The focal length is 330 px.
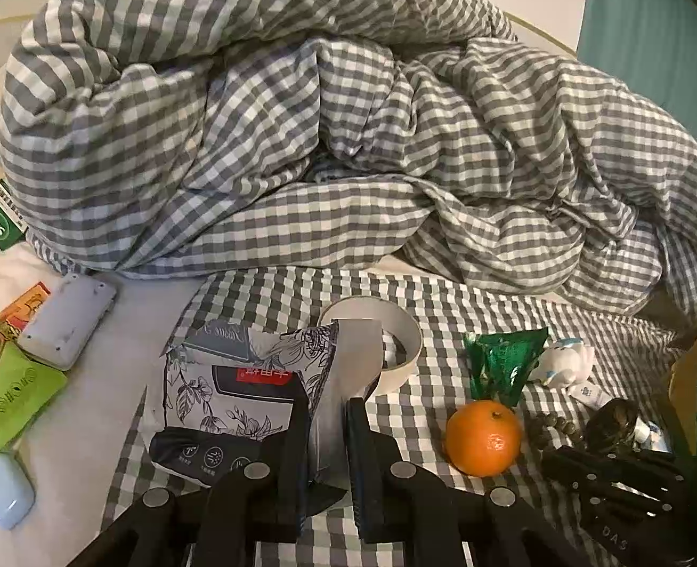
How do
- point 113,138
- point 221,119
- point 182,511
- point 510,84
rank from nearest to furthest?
1. point 182,511
2. point 113,138
3. point 221,119
4. point 510,84

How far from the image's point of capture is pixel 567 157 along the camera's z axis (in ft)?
0.89

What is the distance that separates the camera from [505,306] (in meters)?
0.34

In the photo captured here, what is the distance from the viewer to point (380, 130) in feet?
1.01

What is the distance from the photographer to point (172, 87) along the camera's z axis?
181 mm

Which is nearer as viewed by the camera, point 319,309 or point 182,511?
point 182,511

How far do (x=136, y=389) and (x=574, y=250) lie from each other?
19.32 inches

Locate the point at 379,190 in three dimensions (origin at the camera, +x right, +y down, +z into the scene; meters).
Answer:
(0.031, -0.091, 0.313)

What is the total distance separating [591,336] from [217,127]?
469 mm

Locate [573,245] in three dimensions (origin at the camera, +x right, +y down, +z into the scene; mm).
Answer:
(286, -57, 347)

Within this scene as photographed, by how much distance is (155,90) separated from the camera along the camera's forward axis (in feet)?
0.55

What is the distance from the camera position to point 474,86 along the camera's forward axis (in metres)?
0.29

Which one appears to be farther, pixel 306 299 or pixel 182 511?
pixel 306 299

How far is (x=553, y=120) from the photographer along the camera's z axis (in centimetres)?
25.6

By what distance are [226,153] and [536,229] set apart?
1.125 ft

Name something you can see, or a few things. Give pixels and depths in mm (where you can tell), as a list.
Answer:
- tape roll (395, 344): 276 mm
- cardboard box (683, 381)

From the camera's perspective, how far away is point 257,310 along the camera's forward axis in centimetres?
26.2

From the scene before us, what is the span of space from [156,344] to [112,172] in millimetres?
137
